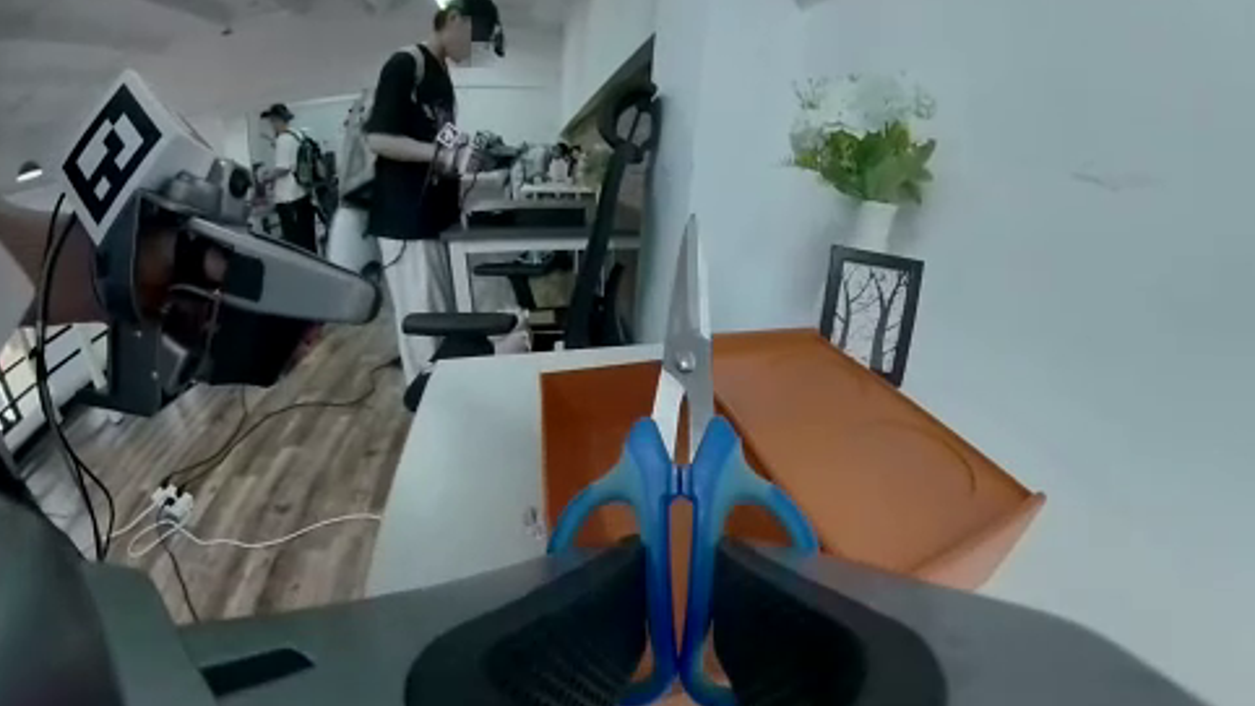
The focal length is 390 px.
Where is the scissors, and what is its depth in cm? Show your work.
Location: (647, 480)
Opposite edges: (626, 448), (812, 529)
Size in the image = sqrt((812 - 626)^2 + (529 - 448)^2) = 203 px
Physical size ≈ 6.1 cm
Distance = focal length * physical size / size in the image = 390 * 6.1 / 203 = 11.7 cm
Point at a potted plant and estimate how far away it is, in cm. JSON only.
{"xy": [855, 131], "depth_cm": 33.2}
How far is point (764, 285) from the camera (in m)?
0.86
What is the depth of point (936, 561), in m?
0.15
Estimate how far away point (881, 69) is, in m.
0.48
